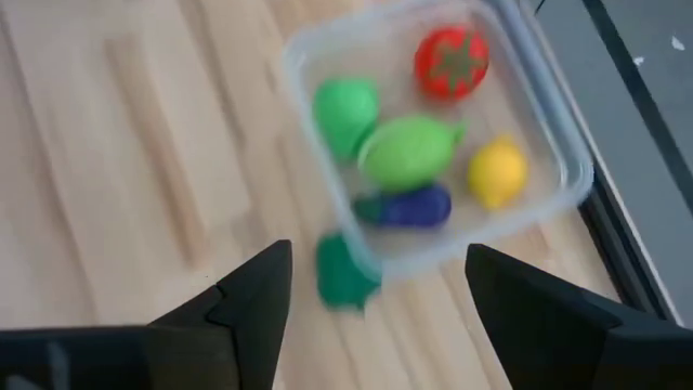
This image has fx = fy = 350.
If you swept your gaze across the photo from one side edge to the other, which edge, left or right, should you start from to reach the yellow lemon as early as possible?
Right.

Going by the picture, should the yellow lemon be shifted left or right to make it more off-centre?
Right.

